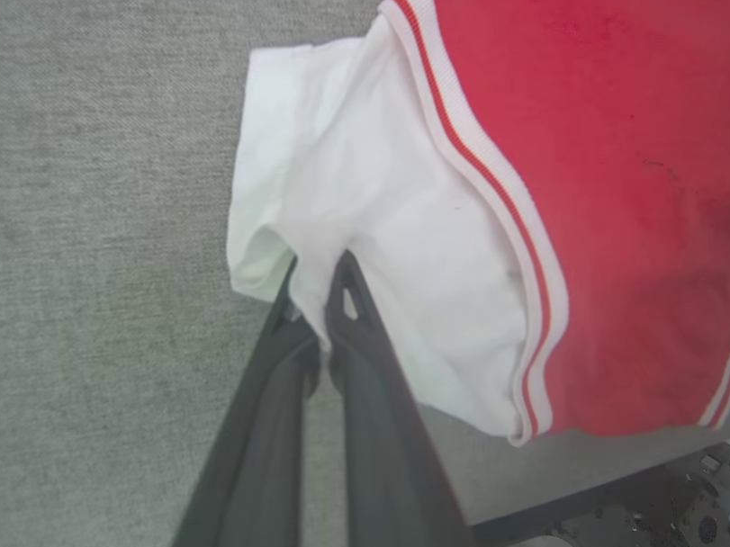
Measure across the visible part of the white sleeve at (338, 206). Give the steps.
True size ≈ 12.7 cm
Edges: (254, 50), (451, 414)
Size in the image = √((451 − 254)² + (414 − 50)²) = 414 px
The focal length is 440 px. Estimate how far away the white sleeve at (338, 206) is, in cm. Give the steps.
Distance from the camera = focal length × true size ÷ size in the image = 440 × 12.7 ÷ 414 = 13.5 cm
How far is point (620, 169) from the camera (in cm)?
15.8
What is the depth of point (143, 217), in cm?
12.8
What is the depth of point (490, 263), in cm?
14.0
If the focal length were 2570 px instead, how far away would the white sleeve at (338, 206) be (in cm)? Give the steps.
Distance from the camera = focal length × true size ÷ size in the image = 2570 × 12.7 ÷ 414 = 78.8 cm
